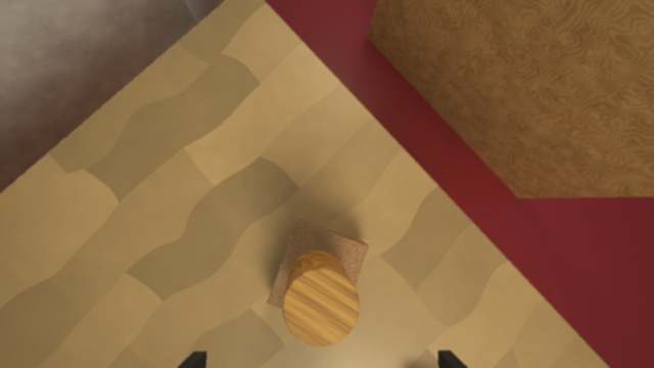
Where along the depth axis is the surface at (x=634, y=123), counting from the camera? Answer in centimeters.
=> 55.3 cm.
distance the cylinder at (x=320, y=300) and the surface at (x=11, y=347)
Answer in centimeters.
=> roughly 34.6 cm
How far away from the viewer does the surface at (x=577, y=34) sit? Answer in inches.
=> Looks like 20.4 in.
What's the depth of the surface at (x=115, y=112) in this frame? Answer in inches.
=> 14.6 in, roughly.
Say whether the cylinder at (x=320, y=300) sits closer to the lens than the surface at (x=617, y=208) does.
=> yes
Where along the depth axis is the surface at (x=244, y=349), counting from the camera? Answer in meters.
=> I'd estimate 0.367 m.
